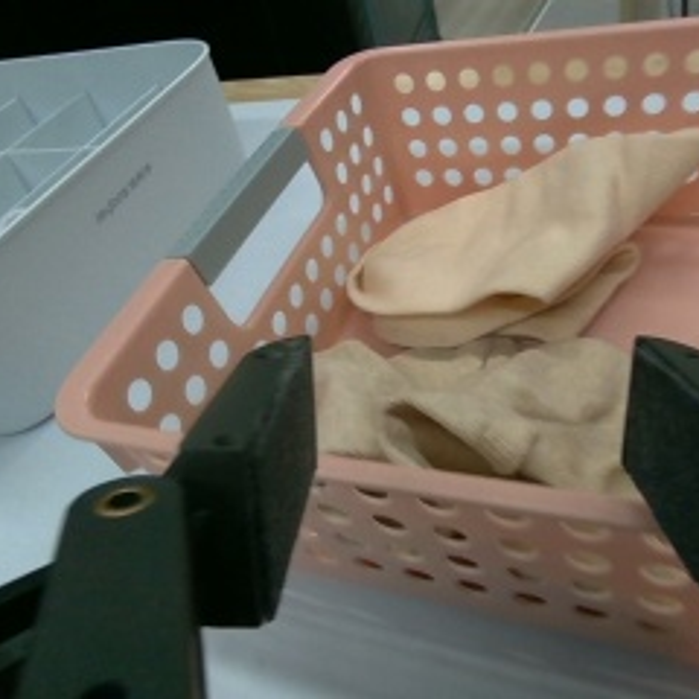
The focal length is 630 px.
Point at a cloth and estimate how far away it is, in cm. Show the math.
Position in the image: (519, 254)
Opposite edges: (376, 333), (671, 194)
Size in the image = √((671 - 376)² + (333 - 194)²) = 326 px
Real size ≈ 12.3 cm
Depth = focal length · real size / size in the image = 630 · 12.3 / 326 = 23.8 cm
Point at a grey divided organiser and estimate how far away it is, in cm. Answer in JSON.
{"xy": [13, 179], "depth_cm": 36.8}
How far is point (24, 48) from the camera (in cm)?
120.1
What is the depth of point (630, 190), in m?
0.229
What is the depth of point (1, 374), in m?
0.254
